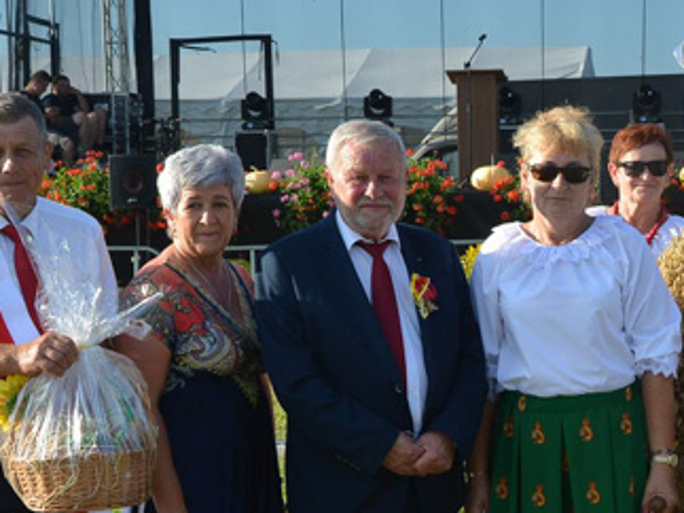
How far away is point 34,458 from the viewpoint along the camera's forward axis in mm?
3096

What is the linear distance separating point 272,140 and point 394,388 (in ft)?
44.5

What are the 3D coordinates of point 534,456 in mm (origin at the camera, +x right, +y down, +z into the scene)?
(499, 522, 3616)

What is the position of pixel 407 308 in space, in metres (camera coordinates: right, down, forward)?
(0.17, 0.13, 3.62)

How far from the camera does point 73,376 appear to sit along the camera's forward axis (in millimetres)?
3184

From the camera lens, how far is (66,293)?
128 inches

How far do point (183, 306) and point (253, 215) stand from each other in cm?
831

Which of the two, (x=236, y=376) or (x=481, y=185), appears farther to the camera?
(x=481, y=185)

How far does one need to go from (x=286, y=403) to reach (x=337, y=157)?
64cm

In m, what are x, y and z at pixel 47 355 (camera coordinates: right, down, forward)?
(-0.62, 0.21, 3.15)

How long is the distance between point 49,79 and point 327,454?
12.8 metres

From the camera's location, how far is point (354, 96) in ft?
60.6

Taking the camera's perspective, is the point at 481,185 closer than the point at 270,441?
No

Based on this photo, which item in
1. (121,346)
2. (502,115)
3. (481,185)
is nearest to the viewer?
(121,346)

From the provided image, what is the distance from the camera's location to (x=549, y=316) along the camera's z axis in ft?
11.7

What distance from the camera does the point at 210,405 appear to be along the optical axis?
3.58 metres

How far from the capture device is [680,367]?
3.79 meters

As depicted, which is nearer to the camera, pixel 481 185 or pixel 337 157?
pixel 337 157

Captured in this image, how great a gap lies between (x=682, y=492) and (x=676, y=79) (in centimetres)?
1347

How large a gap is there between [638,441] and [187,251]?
1.26m

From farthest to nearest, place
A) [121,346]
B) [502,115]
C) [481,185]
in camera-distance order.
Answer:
[502,115] > [481,185] > [121,346]

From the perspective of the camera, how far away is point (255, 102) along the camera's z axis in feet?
57.5

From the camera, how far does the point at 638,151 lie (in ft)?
14.9
